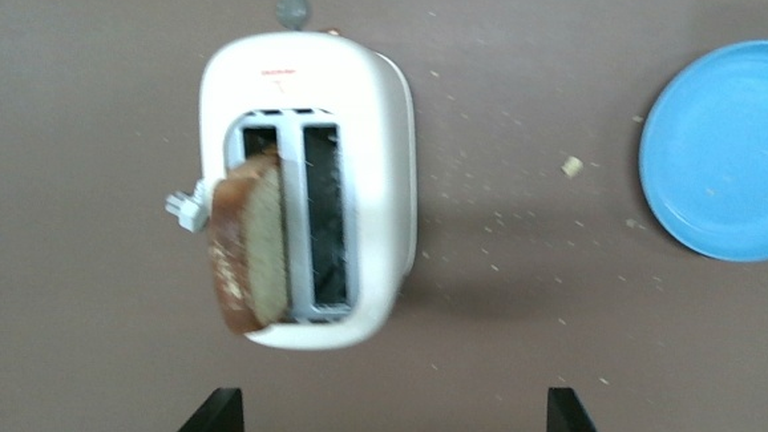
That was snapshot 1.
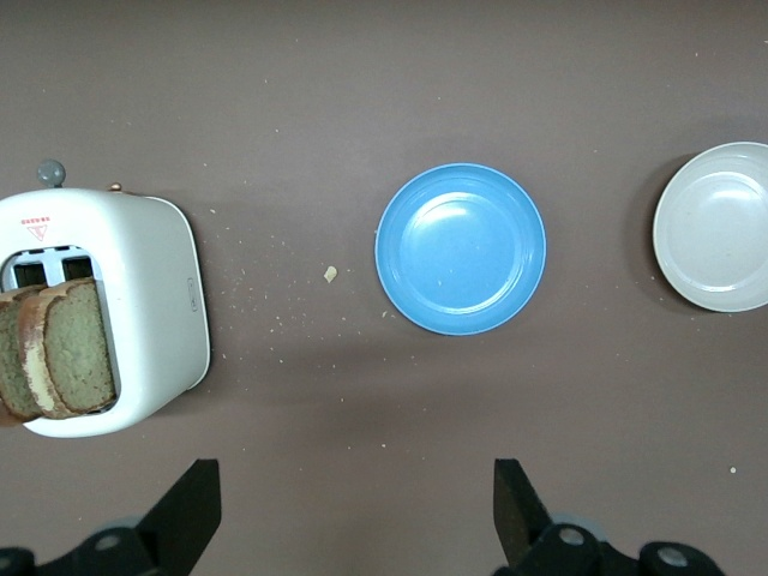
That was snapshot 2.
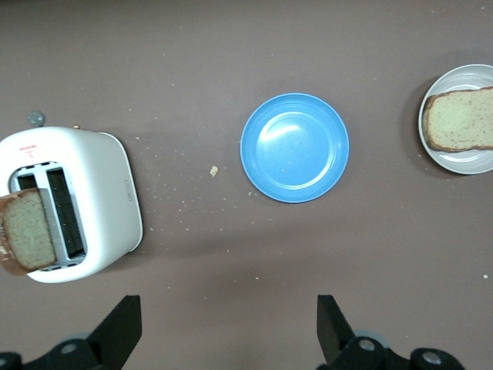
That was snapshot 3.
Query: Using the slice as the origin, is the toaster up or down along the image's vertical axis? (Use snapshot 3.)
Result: Up
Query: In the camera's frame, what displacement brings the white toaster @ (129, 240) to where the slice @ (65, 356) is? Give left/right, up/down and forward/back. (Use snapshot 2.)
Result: Left by 2.1 centimetres / down by 9.7 centimetres / back by 5.2 centimetres
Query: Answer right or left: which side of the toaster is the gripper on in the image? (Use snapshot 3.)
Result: Right
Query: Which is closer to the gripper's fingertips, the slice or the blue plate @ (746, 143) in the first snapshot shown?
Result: The slice
